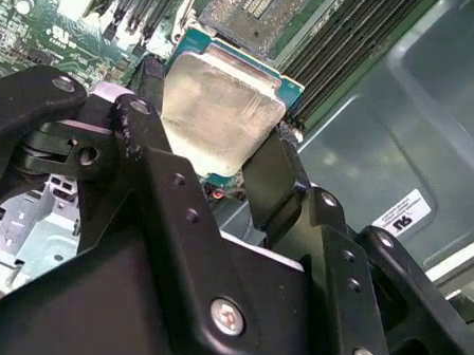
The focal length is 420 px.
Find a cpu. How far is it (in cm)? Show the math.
Pixel: (220, 110)
Edges: (164, 79), (266, 139)
Apparent size = sqrt((266 - 164)^2 + (139 - 79)^2) = 118 px
True size: about 4.2 cm
Distance from the camera = focal length * true size / apparent size = 420 * 4.2 / 118 = 14.9 cm
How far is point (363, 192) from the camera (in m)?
0.24
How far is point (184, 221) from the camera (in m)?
0.07
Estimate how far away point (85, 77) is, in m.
0.29
